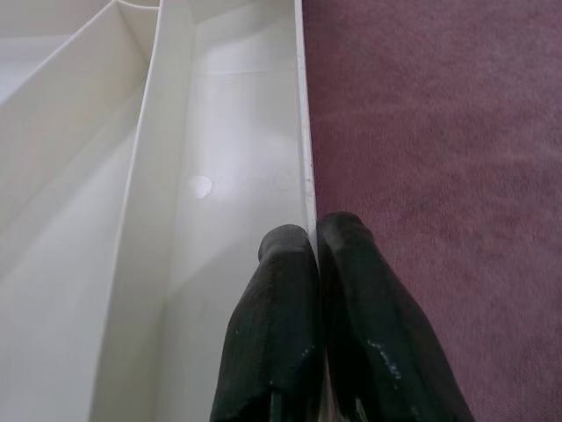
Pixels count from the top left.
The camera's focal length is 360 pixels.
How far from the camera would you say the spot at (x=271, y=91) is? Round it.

Somewhere near 8 in.

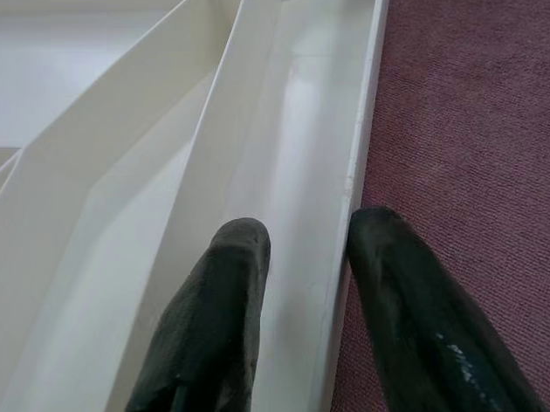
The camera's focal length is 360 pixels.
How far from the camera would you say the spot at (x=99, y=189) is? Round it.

Somewhere near 7 in.

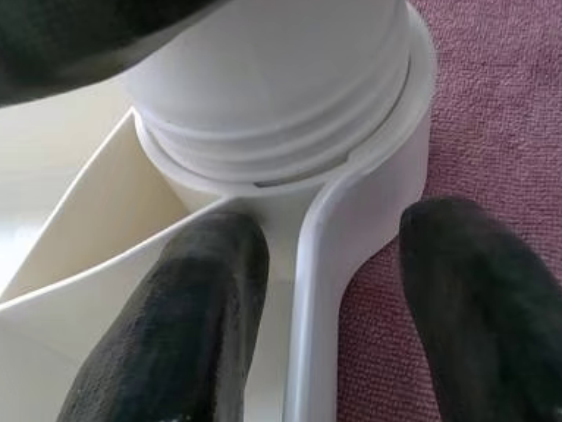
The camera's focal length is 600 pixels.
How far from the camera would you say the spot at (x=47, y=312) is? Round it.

Somewhere near 5 in.

